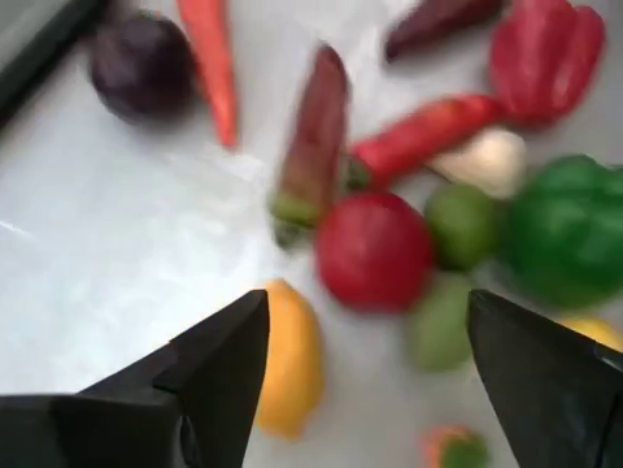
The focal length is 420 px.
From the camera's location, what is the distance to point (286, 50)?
0.318 m

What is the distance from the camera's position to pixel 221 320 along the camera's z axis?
87 mm

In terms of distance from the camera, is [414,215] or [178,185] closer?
[414,215]

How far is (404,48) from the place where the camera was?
1.014 ft

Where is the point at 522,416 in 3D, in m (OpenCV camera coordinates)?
(0.041, 0.035, 0.079)

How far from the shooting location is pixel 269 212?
0.277 m

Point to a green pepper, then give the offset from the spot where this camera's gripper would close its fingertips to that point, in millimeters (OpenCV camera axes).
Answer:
[579,228], offset (116, -23, 90)

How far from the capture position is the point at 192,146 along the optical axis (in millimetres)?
291

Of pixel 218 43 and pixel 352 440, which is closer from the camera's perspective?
pixel 352 440

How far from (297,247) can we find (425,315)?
0.294ft

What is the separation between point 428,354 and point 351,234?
7.8cm

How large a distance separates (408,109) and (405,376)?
184mm

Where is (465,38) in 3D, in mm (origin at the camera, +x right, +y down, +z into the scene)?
(121, -154, 326)

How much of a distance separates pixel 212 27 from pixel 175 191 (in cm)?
11.4

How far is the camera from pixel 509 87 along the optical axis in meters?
0.271

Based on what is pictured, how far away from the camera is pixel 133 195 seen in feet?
0.914

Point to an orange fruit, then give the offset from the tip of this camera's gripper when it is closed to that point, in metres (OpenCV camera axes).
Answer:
[279,358], offset (-0.030, 0.040, 0.097)

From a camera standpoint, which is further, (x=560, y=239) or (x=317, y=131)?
(x=317, y=131)

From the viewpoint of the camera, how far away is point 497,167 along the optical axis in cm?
24.8
